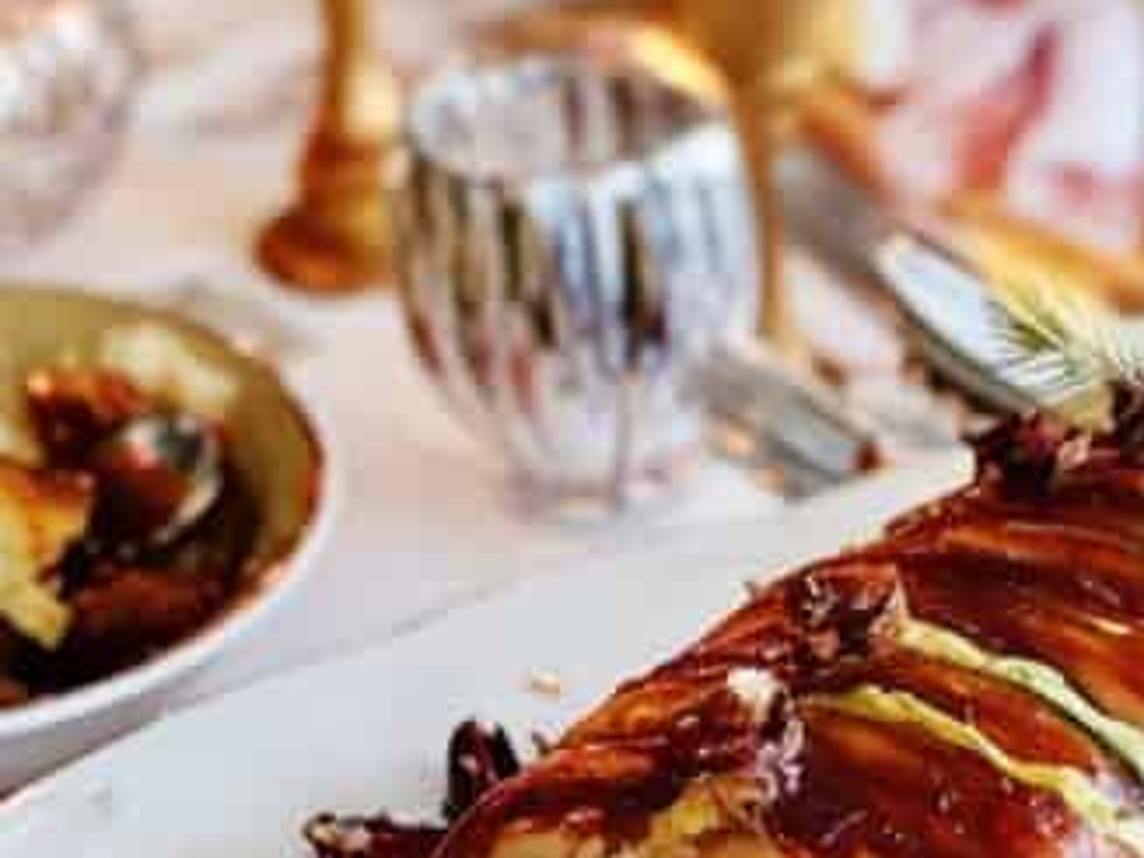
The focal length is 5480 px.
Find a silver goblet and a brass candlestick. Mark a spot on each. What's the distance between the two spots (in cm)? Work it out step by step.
Silver goblet: at (575, 260), depth ≈ 108.3 cm
Brass candlestick: at (358, 75), depth ≈ 124.6 cm
Gap in the image plane ≈ 8.3 cm
Depth gap = 124.6 - 108.3 = 16.3 cm
Straight-line distance = √(gap in the image plane² + depth gap²) = √(8.3² + 16.3²) = 18.3 cm
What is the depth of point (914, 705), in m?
0.835
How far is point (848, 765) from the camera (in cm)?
82.4
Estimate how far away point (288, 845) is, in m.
0.949
